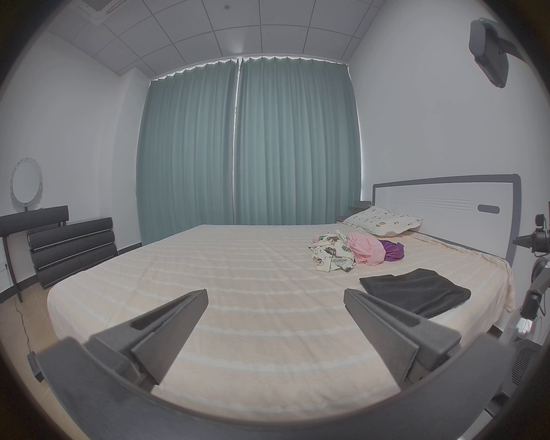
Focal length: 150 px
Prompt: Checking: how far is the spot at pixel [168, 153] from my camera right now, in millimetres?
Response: Its depth is about 1728 mm.

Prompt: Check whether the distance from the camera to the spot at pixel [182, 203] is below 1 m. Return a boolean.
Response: false

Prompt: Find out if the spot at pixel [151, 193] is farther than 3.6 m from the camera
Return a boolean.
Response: false

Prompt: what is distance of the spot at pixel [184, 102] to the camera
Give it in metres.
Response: About 1.609 m.

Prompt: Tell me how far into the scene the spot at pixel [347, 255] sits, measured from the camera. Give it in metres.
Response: 0.550 m from the camera.

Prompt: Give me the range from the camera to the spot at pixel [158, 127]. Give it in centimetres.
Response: Estimated at 165.4 cm.

